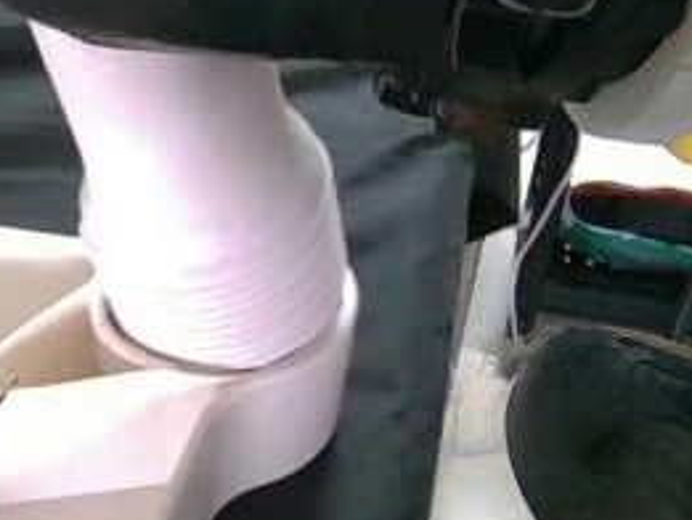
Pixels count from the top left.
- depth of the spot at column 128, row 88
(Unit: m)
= 0.167
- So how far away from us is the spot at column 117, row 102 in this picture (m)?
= 0.171
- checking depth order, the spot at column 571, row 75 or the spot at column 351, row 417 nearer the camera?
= spot at column 571, row 75
